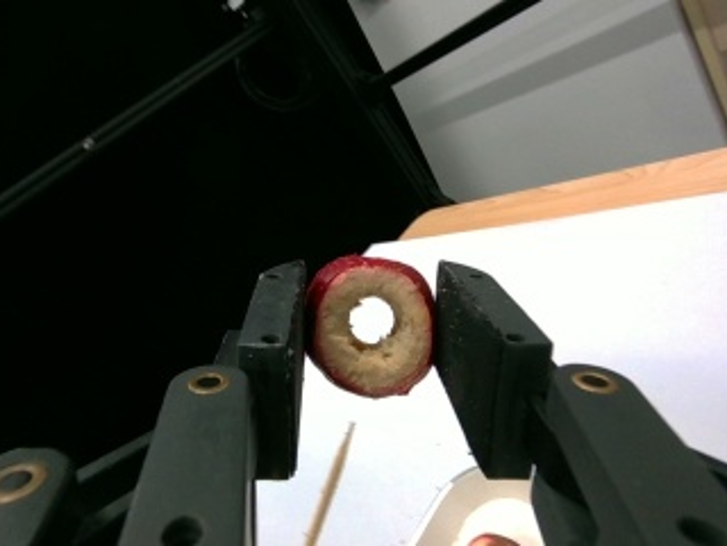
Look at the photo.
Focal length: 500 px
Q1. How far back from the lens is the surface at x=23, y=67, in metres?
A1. 1.028 m

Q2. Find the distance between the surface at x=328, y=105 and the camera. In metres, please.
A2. 1.475 m

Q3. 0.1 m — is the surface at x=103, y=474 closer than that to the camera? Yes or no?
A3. yes

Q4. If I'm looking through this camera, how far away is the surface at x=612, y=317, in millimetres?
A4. 310 mm

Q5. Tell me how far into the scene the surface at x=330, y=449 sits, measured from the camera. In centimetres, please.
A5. 36.7 cm

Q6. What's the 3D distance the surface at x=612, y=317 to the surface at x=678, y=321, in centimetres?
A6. 3.6 cm

